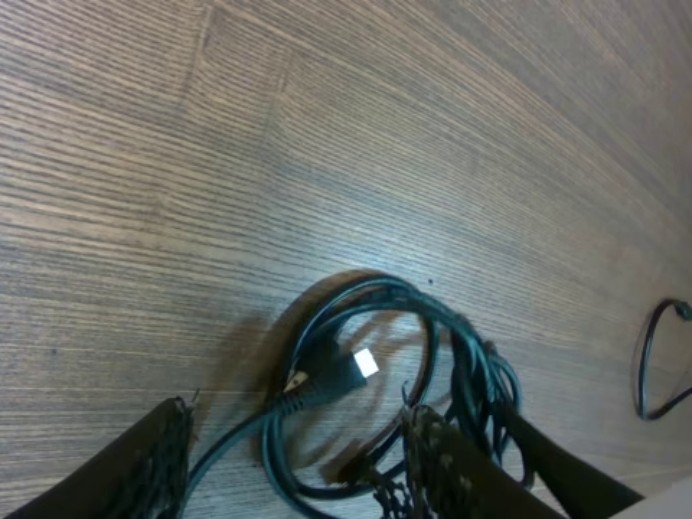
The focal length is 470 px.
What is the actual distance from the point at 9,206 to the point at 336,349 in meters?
0.151

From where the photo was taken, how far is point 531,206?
0.319 meters

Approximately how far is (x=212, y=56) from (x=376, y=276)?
12.9 cm

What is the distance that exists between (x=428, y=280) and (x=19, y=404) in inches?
7.92

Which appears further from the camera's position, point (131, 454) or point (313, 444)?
point (313, 444)

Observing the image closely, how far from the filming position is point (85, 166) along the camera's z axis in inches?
5.94

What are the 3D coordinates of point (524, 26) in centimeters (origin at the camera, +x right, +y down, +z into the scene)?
(10.4, -13.7, 28.4)

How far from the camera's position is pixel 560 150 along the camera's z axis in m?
0.330

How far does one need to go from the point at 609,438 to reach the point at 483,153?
0.345 m

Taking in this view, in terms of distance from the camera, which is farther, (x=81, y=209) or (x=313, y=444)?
(x=313, y=444)

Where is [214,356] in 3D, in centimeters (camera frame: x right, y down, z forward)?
(-5.6, 4.1, 19.3)

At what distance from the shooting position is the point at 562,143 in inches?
13.03

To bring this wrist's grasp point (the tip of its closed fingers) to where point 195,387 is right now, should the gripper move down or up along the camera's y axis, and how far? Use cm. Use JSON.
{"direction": "down", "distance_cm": 1.9}

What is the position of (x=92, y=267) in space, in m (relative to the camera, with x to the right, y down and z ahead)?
(-0.089, 0.003, 0.157)

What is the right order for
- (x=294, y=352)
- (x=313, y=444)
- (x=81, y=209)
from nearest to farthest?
(x=81, y=209) < (x=294, y=352) < (x=313, y=444)

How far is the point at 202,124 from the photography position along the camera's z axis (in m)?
0.174

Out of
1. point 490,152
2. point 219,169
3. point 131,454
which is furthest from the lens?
point 490,152

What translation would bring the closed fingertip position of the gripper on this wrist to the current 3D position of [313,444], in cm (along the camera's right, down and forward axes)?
(-0.7, 6.0, 14.1)

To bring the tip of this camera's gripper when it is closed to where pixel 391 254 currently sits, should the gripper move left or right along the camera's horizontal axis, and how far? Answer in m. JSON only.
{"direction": "right", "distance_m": 0.033}

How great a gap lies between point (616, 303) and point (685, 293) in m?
0.161

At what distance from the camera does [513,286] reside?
323mm

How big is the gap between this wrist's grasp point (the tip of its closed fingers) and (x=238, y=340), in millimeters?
110

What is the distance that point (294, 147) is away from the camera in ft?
0.658

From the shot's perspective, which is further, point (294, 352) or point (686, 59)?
point (686, 59)

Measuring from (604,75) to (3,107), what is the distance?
14.58 inches

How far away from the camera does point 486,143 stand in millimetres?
280

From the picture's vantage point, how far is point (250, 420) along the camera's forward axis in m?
0.207
